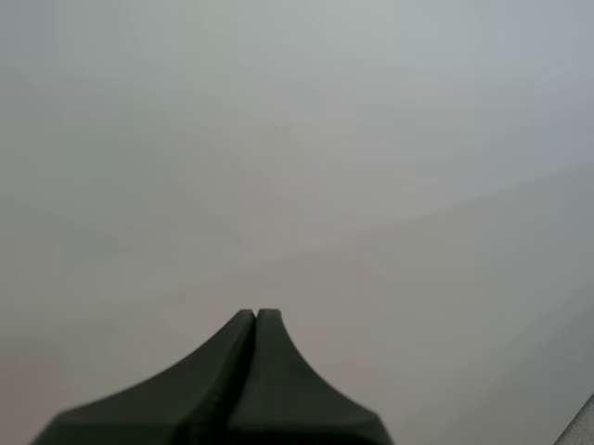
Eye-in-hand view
### Find the distance between the point at column 200, row 314 and the camera. Measure in centimetres.
~34.9 cm

### What distance separates the point at column 511, row 259 from the camera, in centimetres?
~34.5 cm

### Estimate the camera's range to the point at column 265, row 339. Measure in centimetres.
~9.3 cm

### Where along the depth axis is the point at column 19, row 46, counting from the camera, in centimetres?
~26.4 cm

### What's the straight distance from the point at column 200, row 314 over to the point at column 19, row 46, in centimetres?
~26.0 cm

### Distance of the point at column 290, row 191 from the lens, in centimetres?
~31.2 cm

### Tell me how far it is between the point at column 32, row 351 and the point at column 91, row 218. Measure in centimetres.
~16.6 cm

### Distance of the point at column 265, row 339 relative to the point at column 290, row 191, in centimetres?
~22.7 cm

